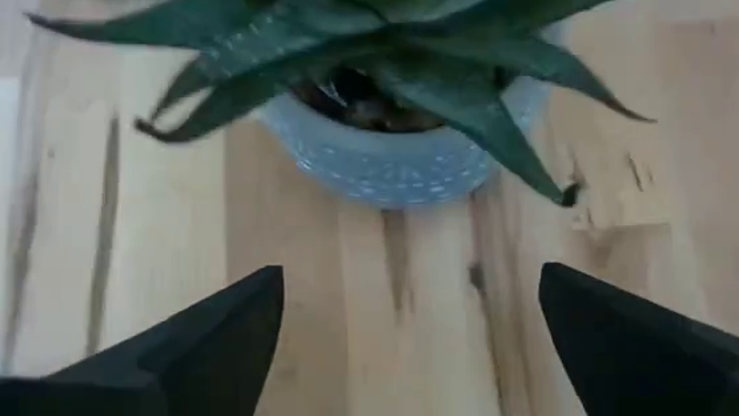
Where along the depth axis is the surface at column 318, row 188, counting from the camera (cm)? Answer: 16.9 cm.
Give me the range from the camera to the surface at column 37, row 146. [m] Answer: 0.178 m.
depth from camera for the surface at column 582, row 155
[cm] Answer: 16.6 cm.
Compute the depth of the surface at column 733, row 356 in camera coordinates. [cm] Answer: 6.0 cm.
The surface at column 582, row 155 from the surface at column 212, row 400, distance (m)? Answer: 0.154 m.
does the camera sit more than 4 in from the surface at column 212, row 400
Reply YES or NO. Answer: NO.
